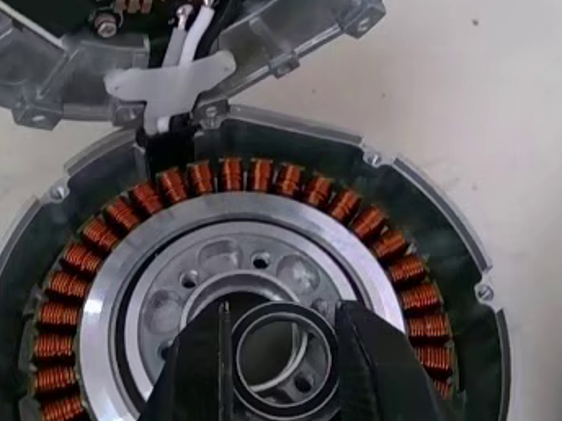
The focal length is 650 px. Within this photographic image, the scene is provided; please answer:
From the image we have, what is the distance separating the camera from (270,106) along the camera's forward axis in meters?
0.17

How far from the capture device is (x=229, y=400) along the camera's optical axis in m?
0.07

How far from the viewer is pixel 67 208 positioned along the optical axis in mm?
120

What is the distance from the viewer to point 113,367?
106mm

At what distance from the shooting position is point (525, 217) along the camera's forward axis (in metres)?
0.16

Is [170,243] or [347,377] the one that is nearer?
[347,377]

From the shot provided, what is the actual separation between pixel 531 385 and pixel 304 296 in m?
0.06

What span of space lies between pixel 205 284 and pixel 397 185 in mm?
44

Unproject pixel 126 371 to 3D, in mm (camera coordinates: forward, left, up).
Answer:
(106, 26, -27)

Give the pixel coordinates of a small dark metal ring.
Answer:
(278,413)

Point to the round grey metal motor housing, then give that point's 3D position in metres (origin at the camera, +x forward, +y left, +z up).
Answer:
(66,330), at (0.111, 0.038, -0.022)

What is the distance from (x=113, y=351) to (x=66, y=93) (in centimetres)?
4.5

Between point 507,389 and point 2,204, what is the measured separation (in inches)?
4.44

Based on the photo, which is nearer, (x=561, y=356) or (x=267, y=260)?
(x=267, y=260)

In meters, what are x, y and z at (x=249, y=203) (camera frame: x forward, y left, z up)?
(0.125, 0.006, 0.001)

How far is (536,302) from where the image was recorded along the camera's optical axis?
148mm

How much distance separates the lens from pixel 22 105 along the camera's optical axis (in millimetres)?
106

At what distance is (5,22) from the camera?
0.09 metres

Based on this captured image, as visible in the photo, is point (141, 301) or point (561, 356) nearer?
point (141, 301)
